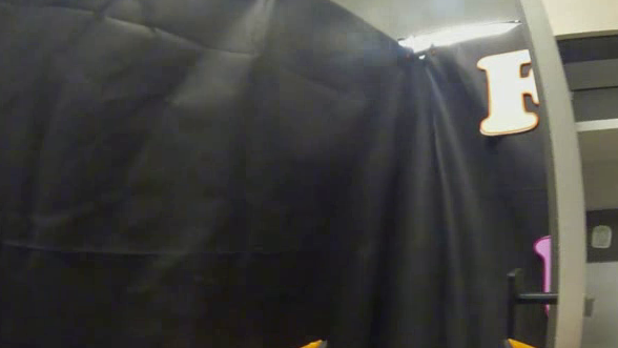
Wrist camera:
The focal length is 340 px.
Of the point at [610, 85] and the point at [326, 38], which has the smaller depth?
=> point at [610, 85]
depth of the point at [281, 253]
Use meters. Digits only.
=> 0.673
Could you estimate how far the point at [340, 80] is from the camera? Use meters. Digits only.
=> 0.854
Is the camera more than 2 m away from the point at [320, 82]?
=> No.
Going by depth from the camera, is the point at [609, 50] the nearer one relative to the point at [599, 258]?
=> Yes.
